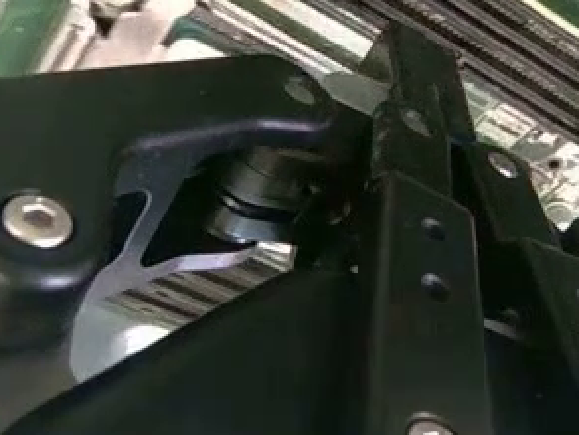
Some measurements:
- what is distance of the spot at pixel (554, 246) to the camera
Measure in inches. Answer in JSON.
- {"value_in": 4.3}
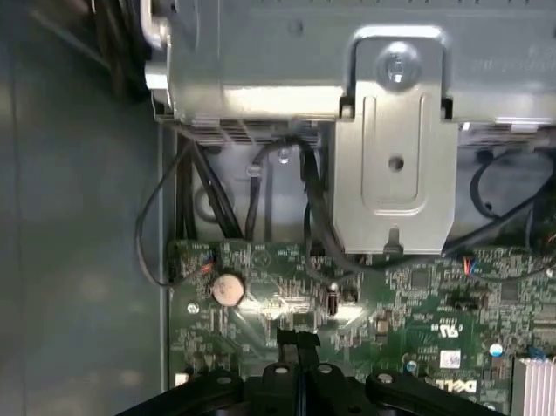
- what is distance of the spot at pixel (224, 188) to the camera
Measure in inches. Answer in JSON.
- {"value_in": 9.4}
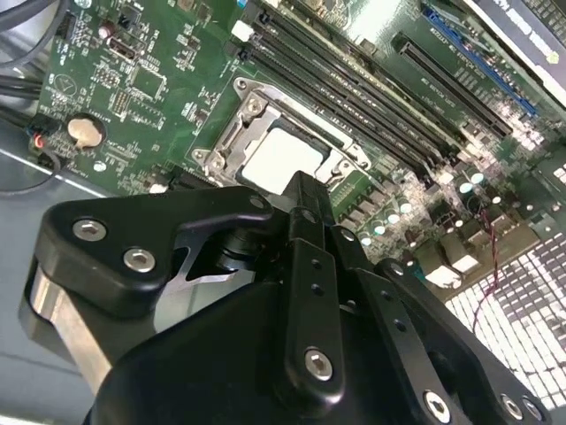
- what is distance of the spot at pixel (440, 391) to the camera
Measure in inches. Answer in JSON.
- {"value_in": 2.7}
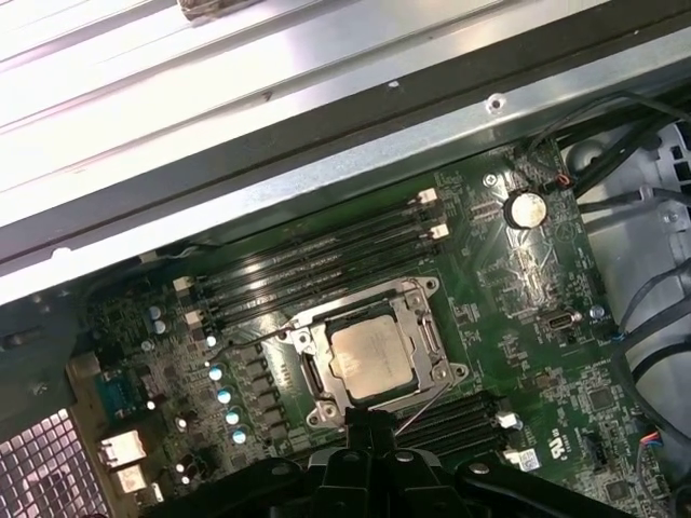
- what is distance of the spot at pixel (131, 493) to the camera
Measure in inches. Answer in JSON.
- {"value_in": 9.9}
